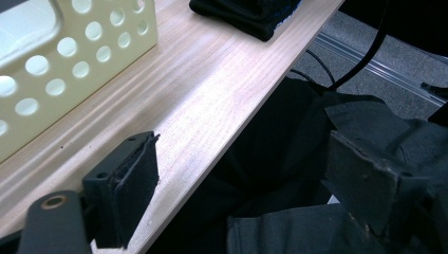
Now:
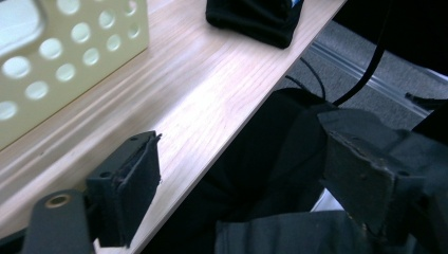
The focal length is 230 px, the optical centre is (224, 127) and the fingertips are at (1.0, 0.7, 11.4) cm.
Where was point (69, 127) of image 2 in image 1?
[86, 121]
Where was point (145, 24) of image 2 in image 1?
[153, 22]
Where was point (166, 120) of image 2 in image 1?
[176, 112]
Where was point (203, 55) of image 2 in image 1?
[210, 50]
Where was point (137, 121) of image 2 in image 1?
[150, 114]
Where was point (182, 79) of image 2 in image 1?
[190, 73]
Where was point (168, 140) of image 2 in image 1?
[179, 131]
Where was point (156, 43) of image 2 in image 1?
[165, 40]
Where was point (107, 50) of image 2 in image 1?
[118, 47]
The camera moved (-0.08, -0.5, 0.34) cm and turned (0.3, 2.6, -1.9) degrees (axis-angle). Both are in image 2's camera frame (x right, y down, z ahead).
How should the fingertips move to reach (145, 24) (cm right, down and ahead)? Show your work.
Same point in image 1: (153, 22)
Lens distortion: small
Corrected for the turn = (153, 22) rotated by (-0.3, -2.6, 1.9) degrees = (145, 19)
Shift in y = 19 - 24 = -5 px, too small to triangulate
Depth: about 14.1 cm
Right of the camera = (x - centre x) * depth / focal length = (145 - 224) * 14.1 / 230 = -4.8 cm
Down from the camera = (y - centre y) * depth / focal length = (24 - 127) * 14.1 / 230 = -6.3 cm
From the fingertips = (right, down, depth) - fingertips = (-4.8, -6.3, 14.1) - (1.0, 0.7, 11.4) = (-5.8, -7.0, 2.7) cm
Between the fingers? no
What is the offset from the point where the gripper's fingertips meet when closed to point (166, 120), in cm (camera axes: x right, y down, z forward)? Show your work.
Same point in image 1: (176, 112)
Lens distortion: small
Corrected for the turn = (176, 112) rotated by (-0.3, -2.6, 1.9) degrees = (166, 111)
Shift in y = 111 - 120 = -9 px, too small to triangulate
Depth: about 13.6 cm
Right of the camera = (x - centre x) * depth / focal length = (166 - 224) * 13.6 / 230 = -3.4 cm
Down from the camera = (y - centre y) * depth / focal length = (120 - 127) * 13.6 / 230 = -0.4 cm
From the fingertips = (right, down, depth) - fingertips = (-3.4, -0.4, 13.6) - (1.0, 0.7, 11.4) = (-4.4, -1.1, 2.2) cm
Between the fingers? no
